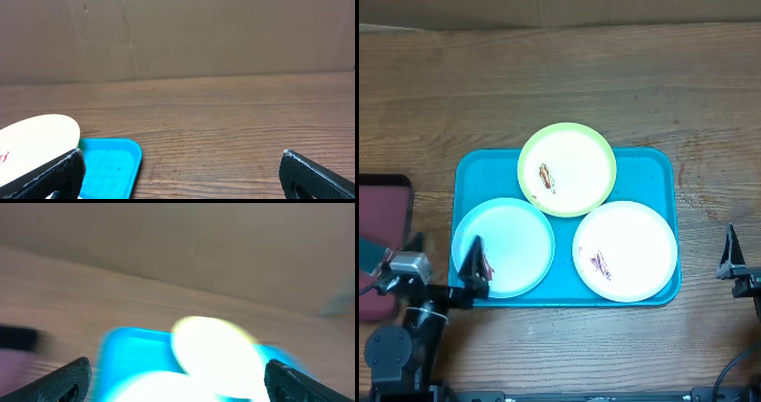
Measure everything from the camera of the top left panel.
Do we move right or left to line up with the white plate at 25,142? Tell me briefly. Should be left.
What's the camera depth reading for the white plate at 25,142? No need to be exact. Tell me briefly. Maybe 15 inches.
